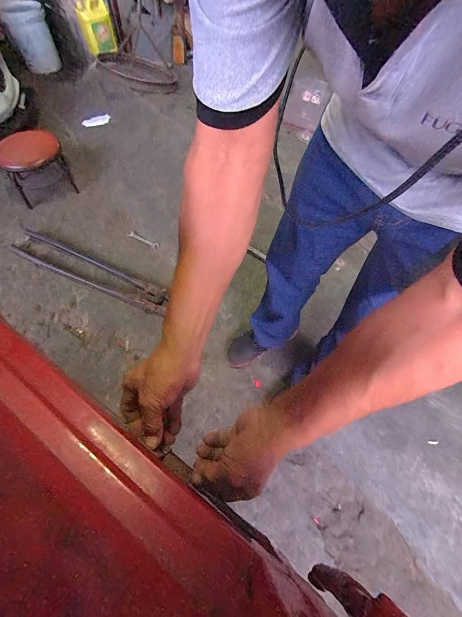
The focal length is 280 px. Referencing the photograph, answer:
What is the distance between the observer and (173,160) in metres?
1.48

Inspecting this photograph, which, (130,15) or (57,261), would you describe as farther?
(130,15)

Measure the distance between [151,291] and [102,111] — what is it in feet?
4.15

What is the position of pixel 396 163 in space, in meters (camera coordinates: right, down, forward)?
(0.221, -0.193, 0.376)

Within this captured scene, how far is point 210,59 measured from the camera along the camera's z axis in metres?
0.22

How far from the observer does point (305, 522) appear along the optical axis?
795 millimetres

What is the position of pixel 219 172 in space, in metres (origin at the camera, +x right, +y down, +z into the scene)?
(-0.012, -0.140, 0.290)

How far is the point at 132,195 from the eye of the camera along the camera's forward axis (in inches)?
55.86

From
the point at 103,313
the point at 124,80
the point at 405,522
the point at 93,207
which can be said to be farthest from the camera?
the point at 124,80

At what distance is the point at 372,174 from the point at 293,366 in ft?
2.36

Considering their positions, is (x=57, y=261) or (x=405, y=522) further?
(x=57, y=261)

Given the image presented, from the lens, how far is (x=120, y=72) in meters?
1.76

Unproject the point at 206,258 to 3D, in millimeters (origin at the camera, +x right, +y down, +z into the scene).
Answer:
(-26, -54, 302)

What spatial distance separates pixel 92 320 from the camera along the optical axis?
1090 millimetres

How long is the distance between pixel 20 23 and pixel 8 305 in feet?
6.78

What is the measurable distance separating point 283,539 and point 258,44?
1.00 meters

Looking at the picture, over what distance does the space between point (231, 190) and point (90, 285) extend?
3.378 feet

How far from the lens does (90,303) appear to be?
3.672 ft

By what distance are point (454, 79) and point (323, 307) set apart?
89.9 centimetres

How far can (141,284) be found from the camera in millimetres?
1161

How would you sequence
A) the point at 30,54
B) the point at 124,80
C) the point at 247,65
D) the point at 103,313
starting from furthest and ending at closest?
1. the point at 30,54
2. the point at 124,80
3. the point at 103,313
4. the point at 247,65

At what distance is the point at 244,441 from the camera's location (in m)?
0.31
